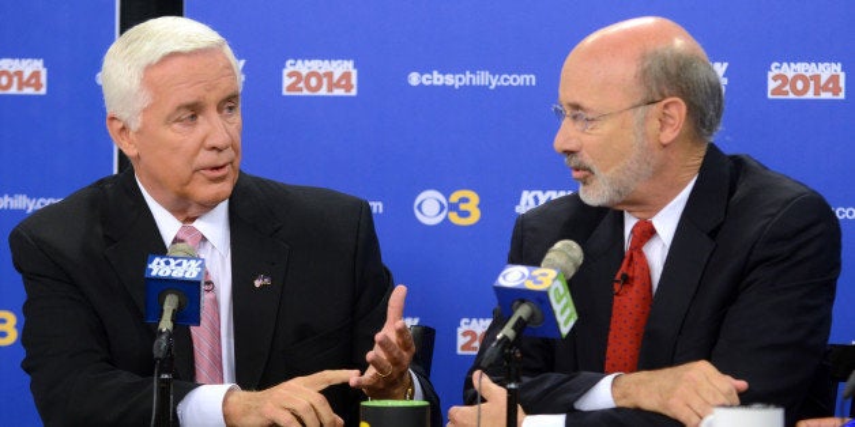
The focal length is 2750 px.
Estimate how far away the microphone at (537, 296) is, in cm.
528.5
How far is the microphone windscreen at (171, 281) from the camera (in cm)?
563.3
